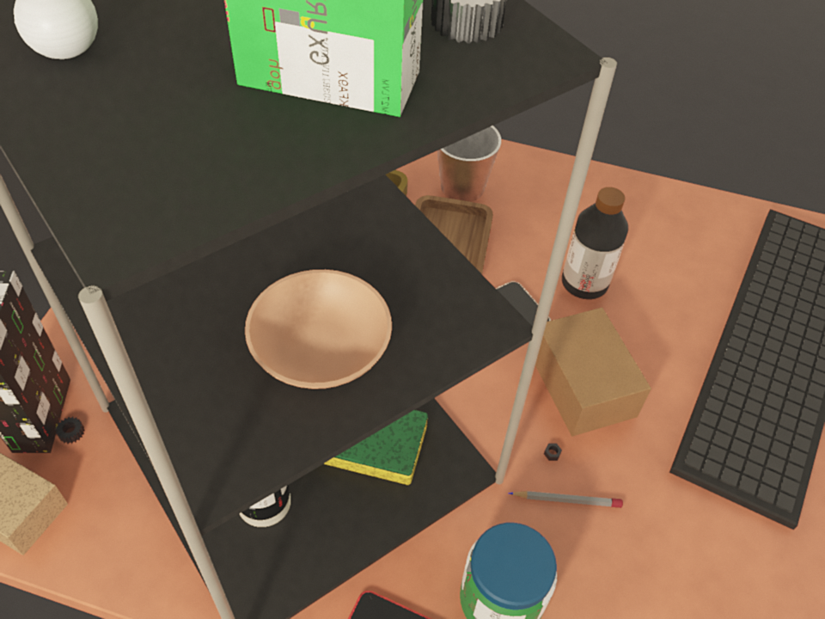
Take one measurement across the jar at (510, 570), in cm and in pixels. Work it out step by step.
Actual size ≈ 7.9 cm
Edge pixels: (464, 570), (556, 570)
Size in pixels = 556 - 464 = 92 px
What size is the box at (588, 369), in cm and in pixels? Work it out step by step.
Actual size ≈ 12.6 cm
Edge pixels: (563, 318), (616, 423)
Size in pixels = sqrt((616 - 563)^2 + (423 - 318)^2) = 118 px
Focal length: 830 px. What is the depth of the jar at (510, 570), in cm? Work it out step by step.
Distance from the camera = focal length * actual size / size in pixels = 830 * 7.9 / 92 = 71.3 cm
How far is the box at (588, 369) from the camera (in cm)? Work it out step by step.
Distance from the camera = focal length * actual size / size in pixels = 830 * 12.6 / 118 = 88.6 cm
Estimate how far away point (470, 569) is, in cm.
72.2
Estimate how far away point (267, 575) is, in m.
0.78
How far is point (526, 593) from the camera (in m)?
0.69
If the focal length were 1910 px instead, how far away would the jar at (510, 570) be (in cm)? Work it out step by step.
Distance from the camera = focal length * actual size / size in pixels = 1910 * 7.9 / 92 = 164.0 cm
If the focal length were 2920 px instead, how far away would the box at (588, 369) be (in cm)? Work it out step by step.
Distance from the camera = focal length * actual size / size in pixels = 2920 * 12.6 / 118 = 311.8 cm
